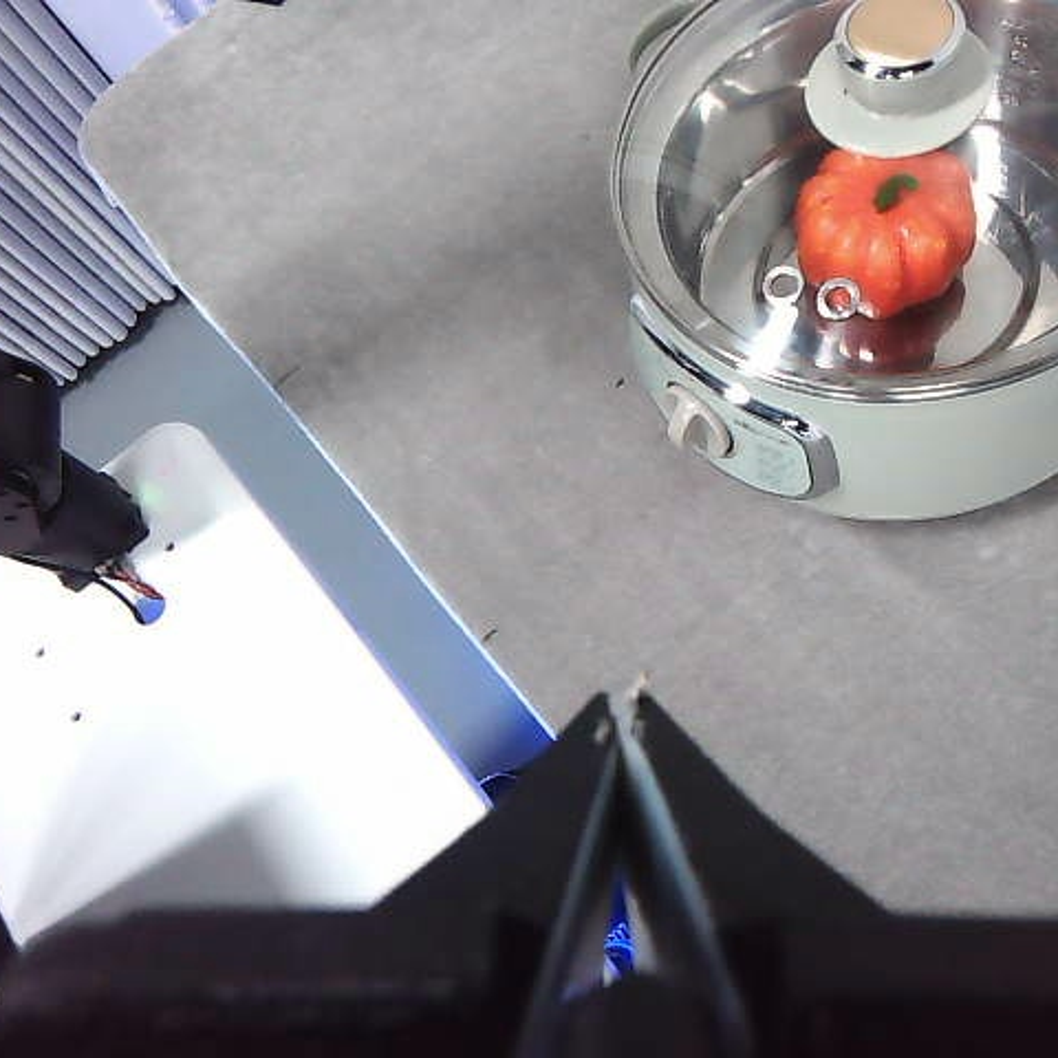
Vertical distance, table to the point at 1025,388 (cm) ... 12.5
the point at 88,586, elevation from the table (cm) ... 0.0
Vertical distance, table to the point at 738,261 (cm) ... 3.6
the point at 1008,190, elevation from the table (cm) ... 4.4
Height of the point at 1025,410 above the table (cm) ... 11.0
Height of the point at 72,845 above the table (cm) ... 0.0
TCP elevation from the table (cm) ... 33.8
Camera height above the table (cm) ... 46.9
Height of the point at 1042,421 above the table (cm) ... 9.6
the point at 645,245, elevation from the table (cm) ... 11.7
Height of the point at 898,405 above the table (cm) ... 12.9
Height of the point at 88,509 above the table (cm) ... 4.9
